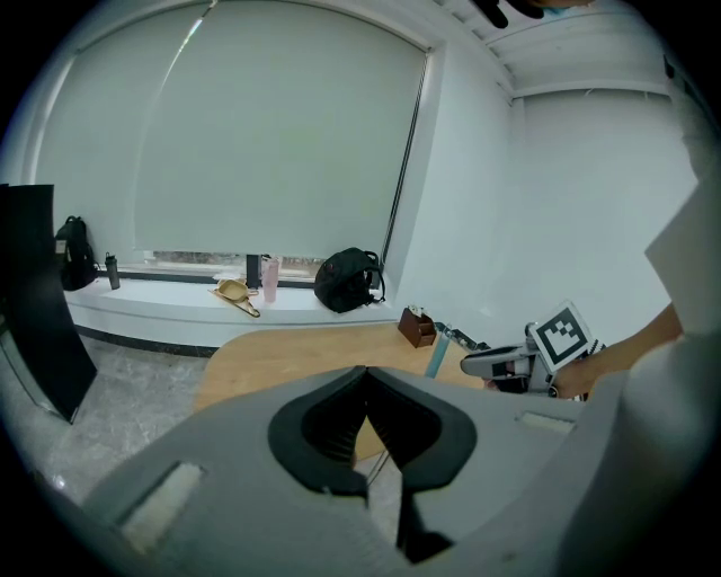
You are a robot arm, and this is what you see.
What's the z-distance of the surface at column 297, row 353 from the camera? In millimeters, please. 526 mm
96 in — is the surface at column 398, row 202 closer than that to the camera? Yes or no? yes
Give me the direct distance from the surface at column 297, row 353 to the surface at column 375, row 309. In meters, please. 0.663 m
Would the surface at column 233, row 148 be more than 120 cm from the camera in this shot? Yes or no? no
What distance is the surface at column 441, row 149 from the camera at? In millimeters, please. 847 mm
